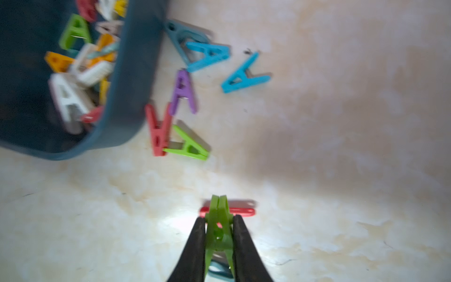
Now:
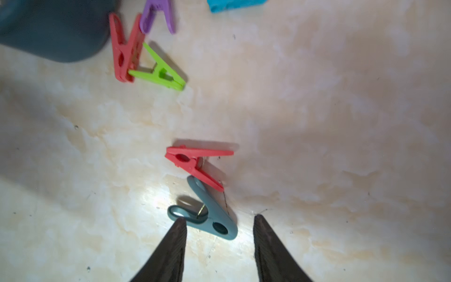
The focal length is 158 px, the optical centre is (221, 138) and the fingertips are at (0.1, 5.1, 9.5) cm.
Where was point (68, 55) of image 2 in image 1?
[117, 141]
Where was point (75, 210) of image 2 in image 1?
[127, 264]
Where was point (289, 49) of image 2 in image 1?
[293, 117]
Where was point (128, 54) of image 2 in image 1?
[162, 136]
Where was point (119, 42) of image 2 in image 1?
[154, 126]
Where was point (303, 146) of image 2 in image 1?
[317, 201]
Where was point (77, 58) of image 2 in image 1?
[123, 141]
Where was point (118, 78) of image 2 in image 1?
[155, 155]
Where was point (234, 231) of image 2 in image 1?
out of view
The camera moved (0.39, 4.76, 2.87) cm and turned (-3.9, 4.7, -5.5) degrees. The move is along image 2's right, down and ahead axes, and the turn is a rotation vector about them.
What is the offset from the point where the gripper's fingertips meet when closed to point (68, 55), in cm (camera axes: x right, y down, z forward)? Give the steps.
Same point in image 1: (117, 141)
Lens distortion: small
With the camera's turn undone = (117, 141) rotated by (3.9, -4.7, 5.5) degrees = (98, 119)
Disparity in y = 119 − 55 = 64 px
Pixels from centre = 119 − 138 = -19 px
Depth = (focal length × move down − pixels from centre × move ahead) ÷ disparity = (158 × 4.76 − (-19) × 2.87) ÷ 64 = (752.08 − (-54.53)) ÷ 64 = 806.61 ÷ 64 = 12.6 cm
Right of the camera ≈ -12.2 cm
Down from the camera ≈ -6.2 cm
From the fingertips = (right, down, depth) − fingertips = (-12.2, -6.2, 12.6) − (0.1, 5.1, 9.5) = (-12.3, -11.3, 3.1) cm
Is that point where the fingertips would close? no
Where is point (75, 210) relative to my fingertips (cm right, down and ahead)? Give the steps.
Same point in image 1: (127, 264)
Lens distortion: small, but non-square pixels can throw off triangulation
Depth ≈ 15.1 cm
Right of the camera ≈ -13.9 cm
Down from the camera ≈ 6.4 cm
From the fingertips = (right, down, depth) − fingertips = (-13.9, 6.4, 15.1) − (0.1, 5.1, 9.5) = (-14.0, 1.3, 5.6) cm
Is that point where the fingertips would close? no
